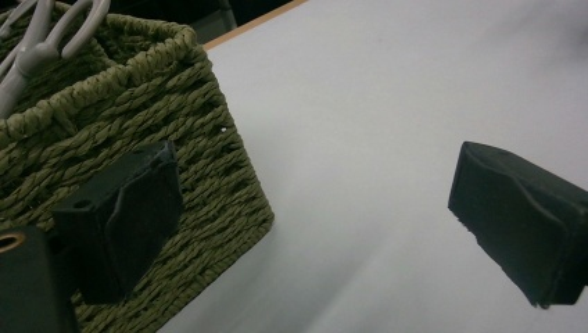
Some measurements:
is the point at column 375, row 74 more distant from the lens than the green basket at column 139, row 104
Yes.
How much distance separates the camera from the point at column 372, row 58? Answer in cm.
33.3 cm.
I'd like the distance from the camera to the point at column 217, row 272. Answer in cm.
16.7 cm.
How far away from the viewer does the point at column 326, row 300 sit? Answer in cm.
15.0 cm.
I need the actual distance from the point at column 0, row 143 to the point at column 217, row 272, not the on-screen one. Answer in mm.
112 mm.
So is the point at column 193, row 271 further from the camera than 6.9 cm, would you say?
Yes.
